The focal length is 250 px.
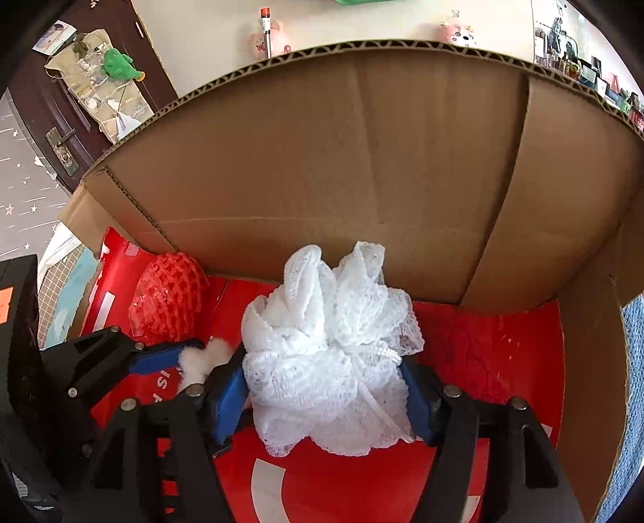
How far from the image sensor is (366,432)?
0.277ft

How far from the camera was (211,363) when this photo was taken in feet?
0.460

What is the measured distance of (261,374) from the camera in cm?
8.5

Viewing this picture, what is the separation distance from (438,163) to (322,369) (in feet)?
0.264

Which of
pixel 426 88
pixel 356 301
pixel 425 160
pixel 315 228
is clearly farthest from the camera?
pixel 315 228

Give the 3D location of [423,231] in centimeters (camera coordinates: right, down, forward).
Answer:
(4.2, -2.0, 9.6)

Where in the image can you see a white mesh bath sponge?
(330,362)

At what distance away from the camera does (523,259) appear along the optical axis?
8.6 centimetres

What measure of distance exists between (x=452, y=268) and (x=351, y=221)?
2.18 inches

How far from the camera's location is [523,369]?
10.7 cm

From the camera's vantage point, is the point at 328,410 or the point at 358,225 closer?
the point at 328,410

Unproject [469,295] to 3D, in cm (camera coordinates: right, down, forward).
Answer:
(8.3, 0.9, 12.2)

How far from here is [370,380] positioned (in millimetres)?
85

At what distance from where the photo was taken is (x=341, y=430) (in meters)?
0.085

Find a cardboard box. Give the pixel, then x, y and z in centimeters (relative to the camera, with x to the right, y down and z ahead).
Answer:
[362,169], at (1.4, -3.8, 7.9)

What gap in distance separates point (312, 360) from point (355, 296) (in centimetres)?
2.8

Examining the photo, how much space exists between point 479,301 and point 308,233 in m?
0.105

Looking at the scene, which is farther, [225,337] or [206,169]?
[225,337]

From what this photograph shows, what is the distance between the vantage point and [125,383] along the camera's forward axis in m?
0.155
